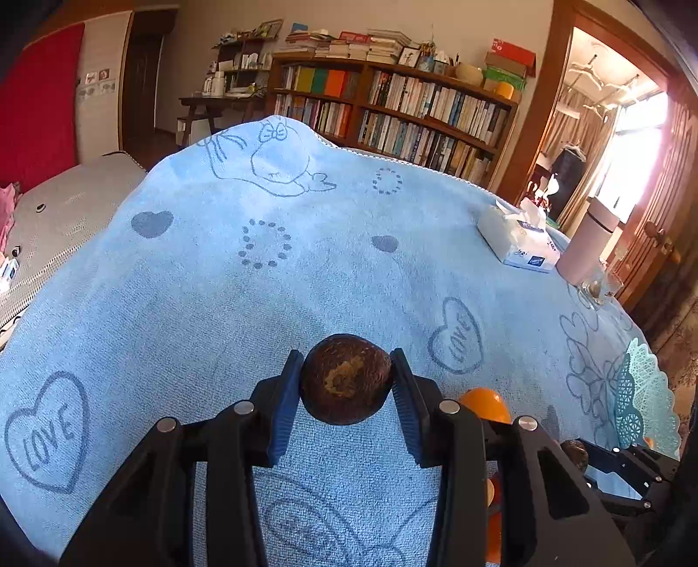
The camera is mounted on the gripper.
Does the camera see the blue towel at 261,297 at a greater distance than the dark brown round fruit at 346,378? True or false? True.
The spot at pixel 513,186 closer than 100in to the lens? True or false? True.
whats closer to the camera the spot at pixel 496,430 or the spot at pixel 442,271 The spot at pixel 496,430.
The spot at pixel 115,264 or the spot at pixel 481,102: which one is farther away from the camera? The spot at pixel 481,102.
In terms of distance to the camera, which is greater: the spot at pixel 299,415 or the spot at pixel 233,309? The spot at pixel 233,309.
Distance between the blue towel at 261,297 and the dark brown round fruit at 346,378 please 4.4in.
